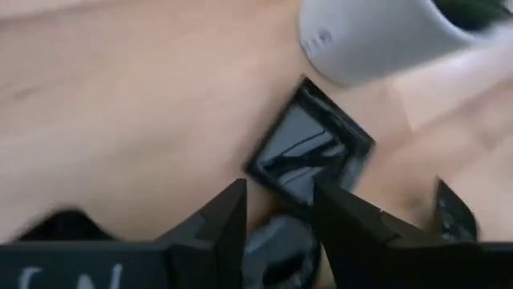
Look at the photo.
<question>gripper to the white cup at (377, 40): go left or go right?</question>
<answer>right</answer>
<question>Looking through the gripper camera, what's the vertical distance between the gripper's aim line and the white cup? Use cm.</question>
<answer>6.1 up</answer>
<question>How far away is the square plate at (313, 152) from the hand's fingertips? Use cm. Number only.</question>
<answer>4.6</answer>
<question>Find the depth of the white cup. Use cm. Number only.</question>
<answer>11.8</answer>
